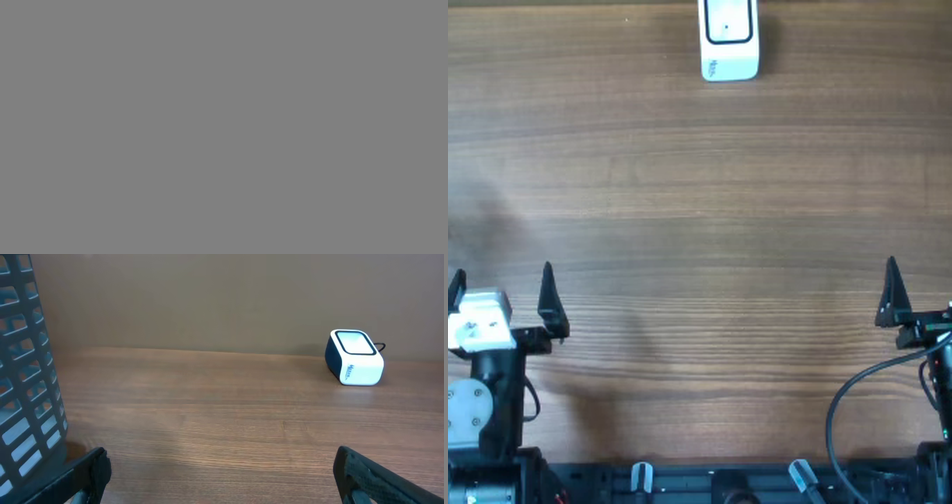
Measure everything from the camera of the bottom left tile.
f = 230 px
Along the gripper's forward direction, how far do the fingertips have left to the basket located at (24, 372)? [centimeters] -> 12.6 centimeters.
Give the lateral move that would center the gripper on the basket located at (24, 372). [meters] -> 0.193 meters to the left.
